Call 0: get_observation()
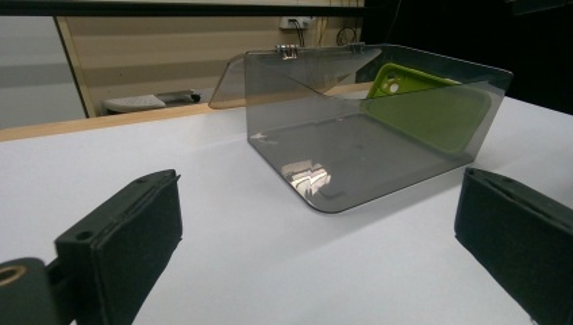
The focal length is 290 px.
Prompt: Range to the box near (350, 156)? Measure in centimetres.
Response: 21.7 centimetres

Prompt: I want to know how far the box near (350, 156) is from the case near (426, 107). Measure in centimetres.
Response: 7.6 centimetres

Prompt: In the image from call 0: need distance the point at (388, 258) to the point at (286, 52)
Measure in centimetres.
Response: 24.3 centimetres

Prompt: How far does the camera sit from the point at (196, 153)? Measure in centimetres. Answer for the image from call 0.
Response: 31.6 centimetres

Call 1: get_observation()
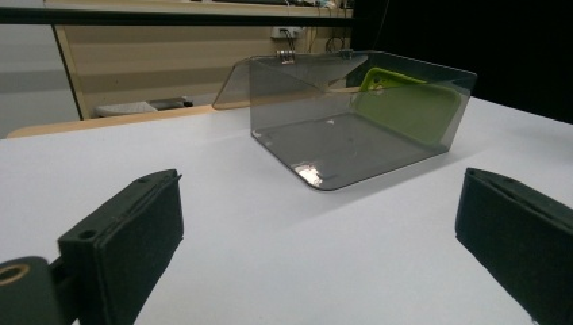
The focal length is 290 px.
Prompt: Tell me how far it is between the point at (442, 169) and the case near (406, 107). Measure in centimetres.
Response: 10.4 centimetres

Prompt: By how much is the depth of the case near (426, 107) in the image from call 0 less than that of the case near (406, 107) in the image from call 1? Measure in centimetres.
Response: 5.6 centimetres

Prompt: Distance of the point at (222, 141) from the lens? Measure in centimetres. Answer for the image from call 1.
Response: 37.1 centimetres

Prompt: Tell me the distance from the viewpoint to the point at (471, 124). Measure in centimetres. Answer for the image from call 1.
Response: 48.4 centimetres

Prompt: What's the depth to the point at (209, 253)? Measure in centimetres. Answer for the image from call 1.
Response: 21.1 centimetres

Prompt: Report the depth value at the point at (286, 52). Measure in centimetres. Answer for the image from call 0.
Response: 33.5 centimetres

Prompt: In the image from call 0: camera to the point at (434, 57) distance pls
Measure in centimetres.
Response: 35.3 centimetres

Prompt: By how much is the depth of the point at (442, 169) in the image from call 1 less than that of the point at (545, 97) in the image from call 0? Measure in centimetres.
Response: 61.7 centimetres

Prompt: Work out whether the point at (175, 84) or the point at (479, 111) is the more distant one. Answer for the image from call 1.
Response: the point at (175, 84)

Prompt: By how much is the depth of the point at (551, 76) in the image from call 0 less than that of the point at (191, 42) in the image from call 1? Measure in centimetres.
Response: 41.3 centimetres

